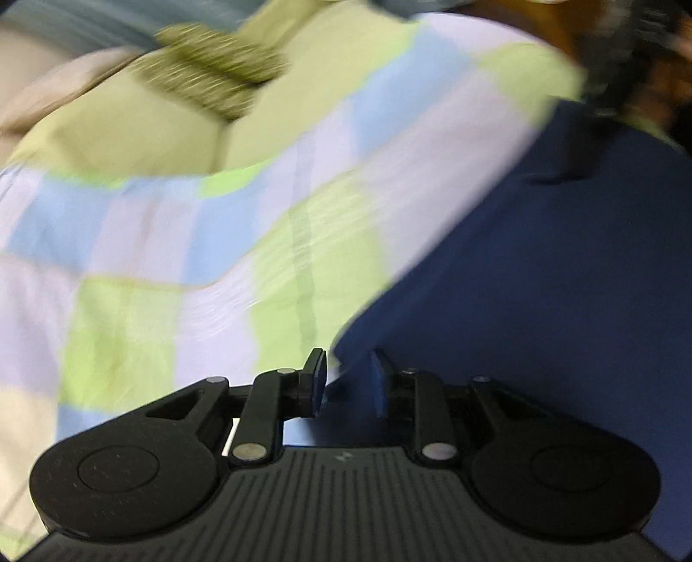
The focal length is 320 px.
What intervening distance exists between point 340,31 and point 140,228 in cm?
45.8

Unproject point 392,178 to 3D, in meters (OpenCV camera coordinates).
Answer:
(0.027, -0.059, 0.173)

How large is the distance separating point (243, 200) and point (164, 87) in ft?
1.60

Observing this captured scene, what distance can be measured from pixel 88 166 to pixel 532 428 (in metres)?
0.65

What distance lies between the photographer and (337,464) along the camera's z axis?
56 mm

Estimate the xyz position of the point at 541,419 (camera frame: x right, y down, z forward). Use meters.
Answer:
(0.049, 0.034, 0.063)

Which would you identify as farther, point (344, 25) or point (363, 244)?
point (344, 25)

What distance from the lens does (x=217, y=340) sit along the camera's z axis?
0.807 feet

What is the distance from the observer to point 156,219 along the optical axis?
40.1 centimetres

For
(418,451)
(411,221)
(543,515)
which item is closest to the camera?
(543,515)

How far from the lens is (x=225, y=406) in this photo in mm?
82

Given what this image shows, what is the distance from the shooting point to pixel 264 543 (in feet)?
0.12

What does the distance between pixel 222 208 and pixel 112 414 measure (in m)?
0.27

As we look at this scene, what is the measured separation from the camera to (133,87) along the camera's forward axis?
0.47 m

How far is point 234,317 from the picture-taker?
235mm

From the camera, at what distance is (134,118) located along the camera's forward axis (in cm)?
50.8

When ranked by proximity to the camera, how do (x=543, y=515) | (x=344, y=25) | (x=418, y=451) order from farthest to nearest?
(x=344, y=25)
(x=418, y=451)
(x=543, y=515)

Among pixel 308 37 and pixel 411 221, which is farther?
pixel 308 37

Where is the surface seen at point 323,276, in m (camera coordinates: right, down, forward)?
(-0.013, -0.003, 0.184)

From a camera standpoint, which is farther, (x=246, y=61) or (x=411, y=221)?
(x=246, y=61)

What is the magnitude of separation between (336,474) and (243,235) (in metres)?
0.24

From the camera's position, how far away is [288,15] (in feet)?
2.17

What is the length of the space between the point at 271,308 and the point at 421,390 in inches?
5.49
